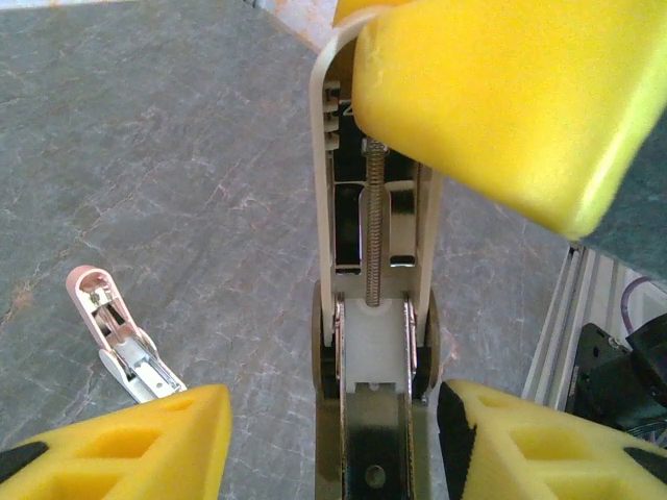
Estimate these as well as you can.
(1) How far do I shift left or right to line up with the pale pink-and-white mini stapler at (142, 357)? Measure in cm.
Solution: left 12.7
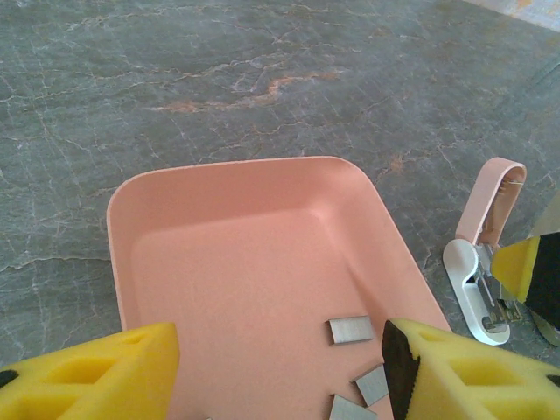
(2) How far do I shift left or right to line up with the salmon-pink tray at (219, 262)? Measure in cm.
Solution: left 3.2
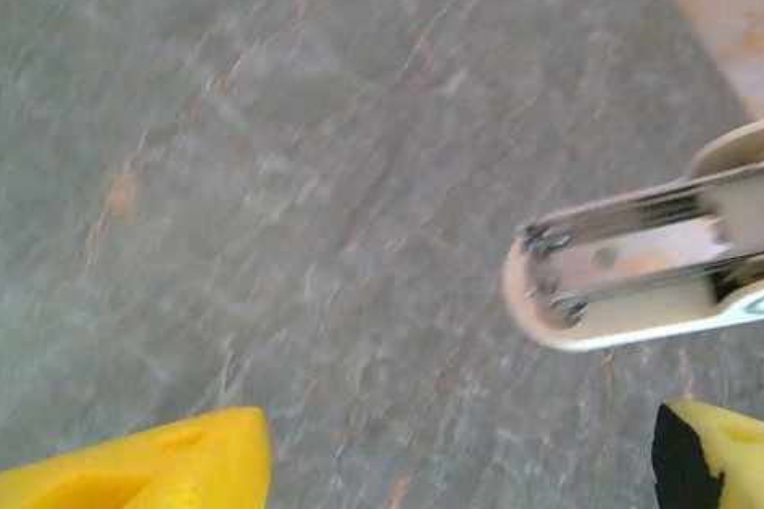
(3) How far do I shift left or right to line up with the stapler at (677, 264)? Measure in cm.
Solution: right 3.7
